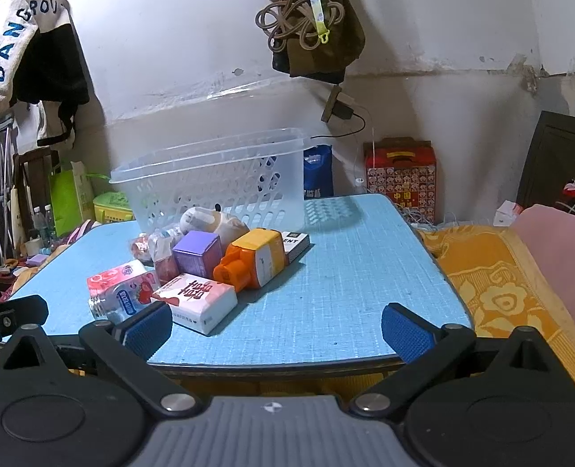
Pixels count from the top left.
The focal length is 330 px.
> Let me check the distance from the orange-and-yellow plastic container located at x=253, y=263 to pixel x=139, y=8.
50.6 inches
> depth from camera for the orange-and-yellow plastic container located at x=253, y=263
12.6 inches
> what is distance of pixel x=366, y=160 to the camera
45.5 inches
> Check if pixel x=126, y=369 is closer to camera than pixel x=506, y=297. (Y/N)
Y
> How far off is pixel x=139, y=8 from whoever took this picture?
39.7 inches
